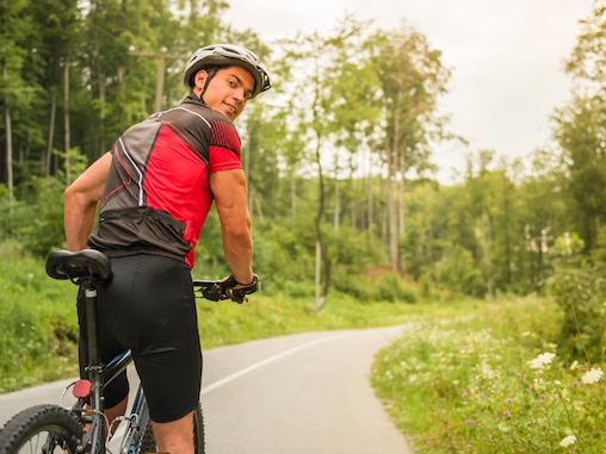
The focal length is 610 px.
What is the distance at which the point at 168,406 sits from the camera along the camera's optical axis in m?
2.24

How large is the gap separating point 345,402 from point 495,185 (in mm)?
54887

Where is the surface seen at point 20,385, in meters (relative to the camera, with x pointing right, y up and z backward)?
(-3.50, -1.97, -7.54)

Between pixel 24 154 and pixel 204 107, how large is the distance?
128ft

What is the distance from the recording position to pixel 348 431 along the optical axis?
6.15 meters

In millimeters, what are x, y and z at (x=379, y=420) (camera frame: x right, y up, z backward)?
(865, -2176, -6952)

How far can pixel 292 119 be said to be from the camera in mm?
28148

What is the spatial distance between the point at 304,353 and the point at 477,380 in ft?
25.7

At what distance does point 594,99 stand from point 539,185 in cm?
2235

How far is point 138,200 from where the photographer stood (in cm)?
226

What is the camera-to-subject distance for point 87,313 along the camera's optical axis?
2198 millimetres

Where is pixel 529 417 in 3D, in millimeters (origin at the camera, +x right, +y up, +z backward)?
(1699, -1435, -4671)

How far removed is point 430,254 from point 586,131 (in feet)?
87.8

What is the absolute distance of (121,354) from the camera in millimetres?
2415

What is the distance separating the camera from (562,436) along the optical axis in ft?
14.4

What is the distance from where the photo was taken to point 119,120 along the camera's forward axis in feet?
110

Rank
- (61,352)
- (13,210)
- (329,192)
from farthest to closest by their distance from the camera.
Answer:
1. (329,192)
2. (13,210)
3. (61,352)

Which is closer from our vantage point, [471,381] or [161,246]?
[161,246]

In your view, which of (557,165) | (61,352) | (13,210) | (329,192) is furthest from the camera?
(329,192)

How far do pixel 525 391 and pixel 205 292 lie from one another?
3.20 m

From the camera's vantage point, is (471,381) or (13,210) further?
(13,210)

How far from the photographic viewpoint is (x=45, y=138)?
3773 cm

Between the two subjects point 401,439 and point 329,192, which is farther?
point 329,192
